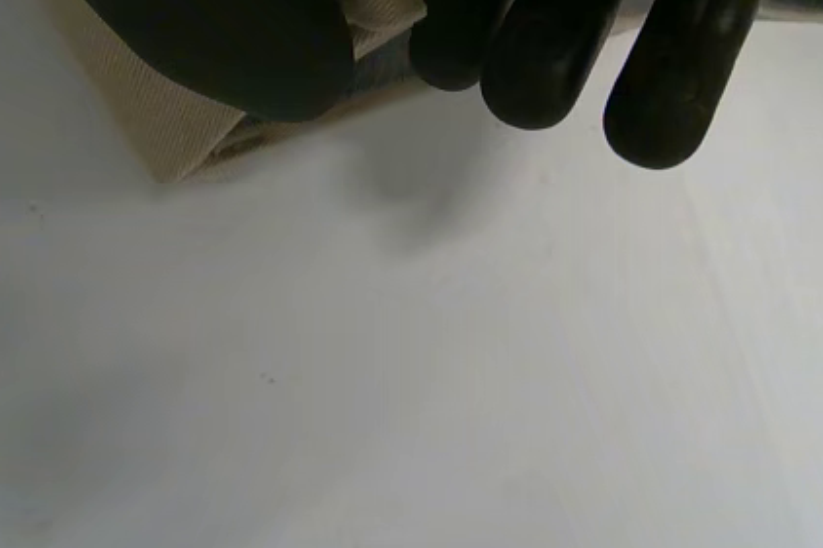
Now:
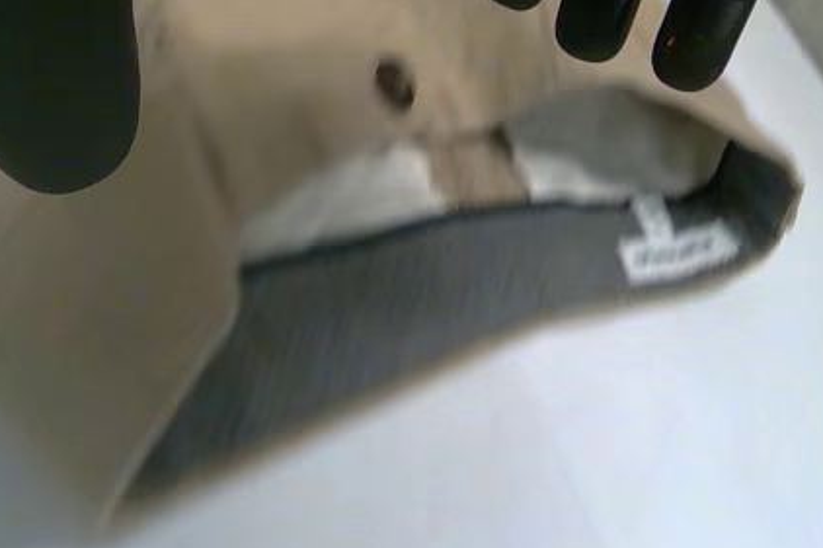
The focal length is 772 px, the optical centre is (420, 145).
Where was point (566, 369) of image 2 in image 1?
hidden
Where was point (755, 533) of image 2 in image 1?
out of view
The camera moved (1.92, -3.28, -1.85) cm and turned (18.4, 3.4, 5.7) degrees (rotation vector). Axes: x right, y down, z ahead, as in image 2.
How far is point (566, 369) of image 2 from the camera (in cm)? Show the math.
Same point in image 1: hidden, so can't triangulate
Depth ≈ 26.0 cm
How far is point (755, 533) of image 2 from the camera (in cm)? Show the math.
Same point in image 1: out of view, so can't triangulate
Depth ≈ 27.3 cm
